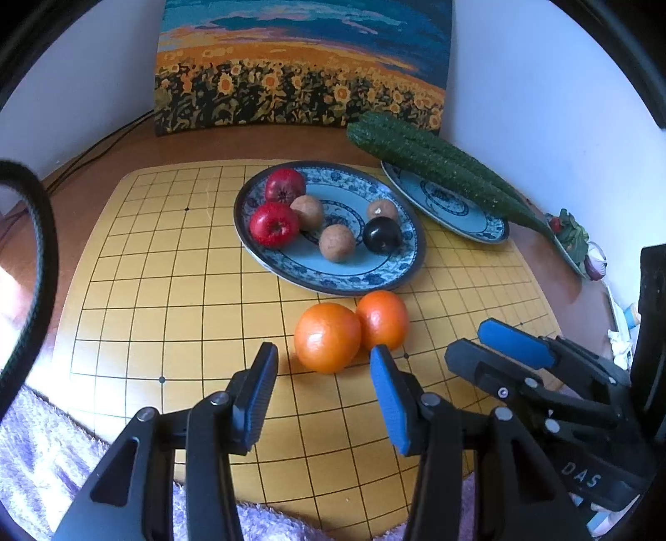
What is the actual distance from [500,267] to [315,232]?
202mm

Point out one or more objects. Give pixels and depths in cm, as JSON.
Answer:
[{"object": "oval blue-and-white patterned porcelain plate", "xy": [400, 275], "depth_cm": 16.8}, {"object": "yellow gridded game board", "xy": [167, 300], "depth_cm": 13.6}]

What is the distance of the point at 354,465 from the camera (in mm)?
106

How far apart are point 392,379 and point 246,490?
8.8 centimetres

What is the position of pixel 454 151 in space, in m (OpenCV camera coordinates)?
(0.162, -0.161, 0.249)

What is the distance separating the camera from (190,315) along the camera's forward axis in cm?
13.4

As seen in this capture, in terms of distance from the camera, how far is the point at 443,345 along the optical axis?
15.7 cm

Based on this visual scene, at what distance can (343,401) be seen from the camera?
125mm

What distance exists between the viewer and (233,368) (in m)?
0.123

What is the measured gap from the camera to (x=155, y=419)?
0.062 metres

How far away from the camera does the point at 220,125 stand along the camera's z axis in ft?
0.937

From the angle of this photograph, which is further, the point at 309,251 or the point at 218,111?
the point at 218,111

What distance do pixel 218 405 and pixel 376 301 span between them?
92mm

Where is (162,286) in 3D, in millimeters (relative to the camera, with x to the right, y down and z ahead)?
(-101, 2, 140)

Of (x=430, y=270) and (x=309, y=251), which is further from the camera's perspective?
(x=430, y=270)

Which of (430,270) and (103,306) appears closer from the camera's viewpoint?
(103,306)

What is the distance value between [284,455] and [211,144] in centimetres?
31.7

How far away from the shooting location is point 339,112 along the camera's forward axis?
1.079ft
